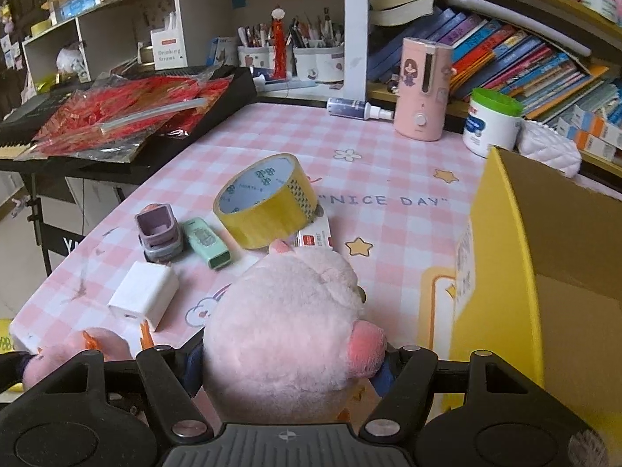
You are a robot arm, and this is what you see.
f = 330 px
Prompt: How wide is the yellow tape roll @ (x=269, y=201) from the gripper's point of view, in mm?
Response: Around 88 millimetres.

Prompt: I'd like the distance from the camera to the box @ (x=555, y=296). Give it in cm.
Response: Around 25.5 centimetres.

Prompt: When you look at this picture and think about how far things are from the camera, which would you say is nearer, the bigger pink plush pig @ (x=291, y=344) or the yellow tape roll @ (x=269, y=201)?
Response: The bigger pink plush pig.

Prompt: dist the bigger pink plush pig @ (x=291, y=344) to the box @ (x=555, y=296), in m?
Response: Around 0.318 metres.

